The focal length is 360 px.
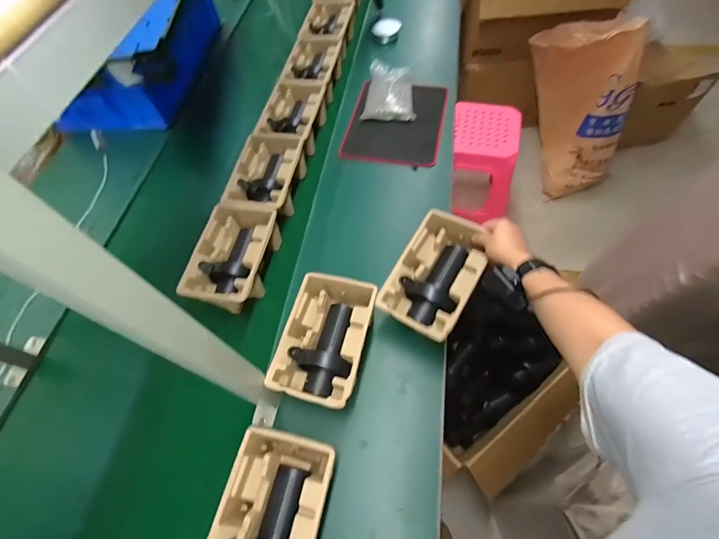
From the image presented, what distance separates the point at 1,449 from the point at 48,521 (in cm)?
18.1

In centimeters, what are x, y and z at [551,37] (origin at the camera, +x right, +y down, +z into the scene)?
(78.1, -94.6, 145.6)

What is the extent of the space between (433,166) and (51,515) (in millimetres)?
1164

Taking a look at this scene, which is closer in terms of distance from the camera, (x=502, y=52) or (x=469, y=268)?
(x=469, y=268)

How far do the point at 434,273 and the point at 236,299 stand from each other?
1.268 ft

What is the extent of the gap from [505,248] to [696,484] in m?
0.406

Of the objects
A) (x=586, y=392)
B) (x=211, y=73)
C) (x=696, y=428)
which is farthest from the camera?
(x=211, y=73)

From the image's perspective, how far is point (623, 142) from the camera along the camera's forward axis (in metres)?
1.830

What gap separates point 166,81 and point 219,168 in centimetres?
35.4

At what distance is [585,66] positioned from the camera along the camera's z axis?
4.409 ft

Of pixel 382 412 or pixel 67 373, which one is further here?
pixel 67 373

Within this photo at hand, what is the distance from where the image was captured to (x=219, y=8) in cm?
142.0

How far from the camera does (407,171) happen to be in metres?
0.944

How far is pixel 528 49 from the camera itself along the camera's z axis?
4.877 feet

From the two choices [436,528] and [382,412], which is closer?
[436,528]

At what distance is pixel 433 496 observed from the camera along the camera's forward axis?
57.8 cm

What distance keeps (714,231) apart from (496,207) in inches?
26.40

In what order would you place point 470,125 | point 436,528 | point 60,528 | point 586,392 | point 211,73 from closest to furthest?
point 586,392, point 436,528, point 60,528, point 211,73, point 470,125

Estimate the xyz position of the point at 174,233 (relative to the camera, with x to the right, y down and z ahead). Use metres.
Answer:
(-0.557, -0.108, 1.075)

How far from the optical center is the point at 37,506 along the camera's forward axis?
2.402 ft

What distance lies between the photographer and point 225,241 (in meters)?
0.783

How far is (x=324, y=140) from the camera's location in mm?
1042

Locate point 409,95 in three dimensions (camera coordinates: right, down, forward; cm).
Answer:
(14.4, -50.0, 103.0)
